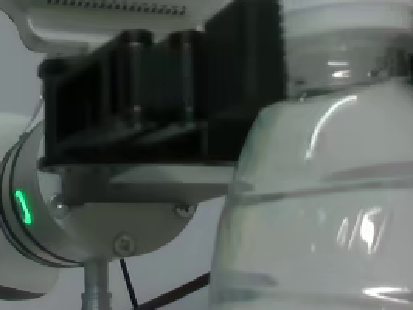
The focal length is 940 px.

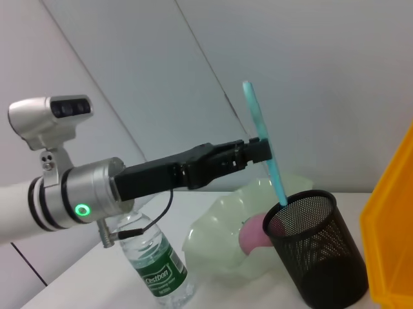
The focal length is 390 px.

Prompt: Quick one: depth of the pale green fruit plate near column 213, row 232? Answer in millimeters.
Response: 630

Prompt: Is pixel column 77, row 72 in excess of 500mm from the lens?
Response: yes

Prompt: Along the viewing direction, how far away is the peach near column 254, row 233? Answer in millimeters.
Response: 529

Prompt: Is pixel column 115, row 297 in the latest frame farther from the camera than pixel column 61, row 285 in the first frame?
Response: no

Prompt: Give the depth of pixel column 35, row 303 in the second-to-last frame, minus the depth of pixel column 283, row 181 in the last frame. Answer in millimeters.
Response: 188

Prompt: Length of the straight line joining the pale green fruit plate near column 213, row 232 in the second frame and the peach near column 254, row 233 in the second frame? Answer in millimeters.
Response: 117

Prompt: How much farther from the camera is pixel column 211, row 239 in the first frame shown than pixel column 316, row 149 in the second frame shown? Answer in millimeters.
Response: 236

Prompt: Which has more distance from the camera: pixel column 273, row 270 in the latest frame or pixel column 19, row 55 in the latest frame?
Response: pixel column 19, row 55 in the latest frame

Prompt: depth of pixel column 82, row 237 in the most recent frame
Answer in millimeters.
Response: 963

